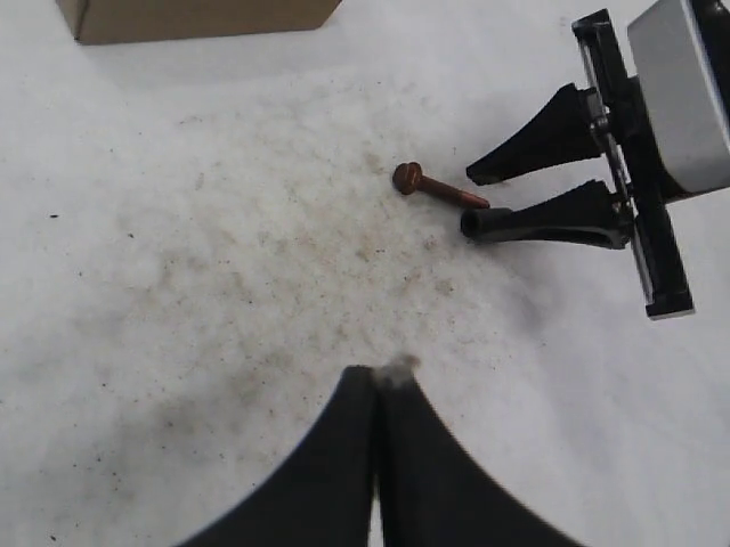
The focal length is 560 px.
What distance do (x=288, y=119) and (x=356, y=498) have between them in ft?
0.891

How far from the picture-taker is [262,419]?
0.796ft

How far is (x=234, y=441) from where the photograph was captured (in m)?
0.233

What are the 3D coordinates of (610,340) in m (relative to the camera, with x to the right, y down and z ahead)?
(0.167, 0.062, 0.387)

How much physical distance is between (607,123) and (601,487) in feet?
0.676

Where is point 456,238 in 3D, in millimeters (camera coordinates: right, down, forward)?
(56, -7, 350)

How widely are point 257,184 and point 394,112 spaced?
4.76 inches

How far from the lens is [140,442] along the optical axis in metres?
0.215

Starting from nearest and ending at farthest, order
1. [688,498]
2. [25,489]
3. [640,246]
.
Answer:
[25,489]
[640,246]
[688,498]

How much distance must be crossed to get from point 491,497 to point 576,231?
249 mm

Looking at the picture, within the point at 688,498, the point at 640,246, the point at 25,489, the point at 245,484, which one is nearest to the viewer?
the point at 25,489

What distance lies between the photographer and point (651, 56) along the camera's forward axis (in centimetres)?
21.6

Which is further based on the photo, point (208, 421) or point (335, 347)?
point (335, 347)

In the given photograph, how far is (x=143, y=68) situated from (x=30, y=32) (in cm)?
4.9

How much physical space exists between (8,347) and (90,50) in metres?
0.145

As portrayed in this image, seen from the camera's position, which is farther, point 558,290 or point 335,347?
point 558,290

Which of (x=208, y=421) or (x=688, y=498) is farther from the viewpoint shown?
(x=688, y=498)

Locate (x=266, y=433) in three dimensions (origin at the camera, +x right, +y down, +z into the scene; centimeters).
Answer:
(-4.3, 7.9, 24.1)

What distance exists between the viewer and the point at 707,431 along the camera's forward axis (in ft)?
1.315

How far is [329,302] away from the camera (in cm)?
28.3

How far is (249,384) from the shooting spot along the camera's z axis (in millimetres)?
246

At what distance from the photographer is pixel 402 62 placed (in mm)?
391

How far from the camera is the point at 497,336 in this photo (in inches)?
13.15
